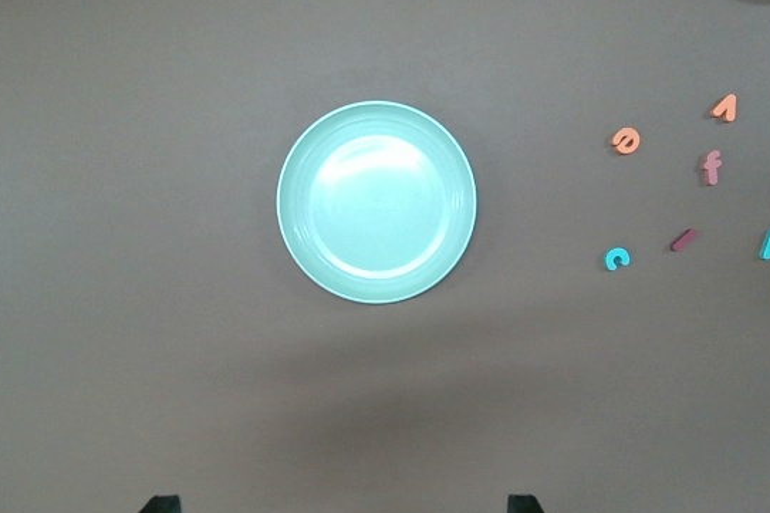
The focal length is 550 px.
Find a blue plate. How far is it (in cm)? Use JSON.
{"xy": [378, 196], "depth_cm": 56.4}
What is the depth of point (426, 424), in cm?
60.6
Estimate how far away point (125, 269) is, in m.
0.582
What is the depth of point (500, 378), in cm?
59.7
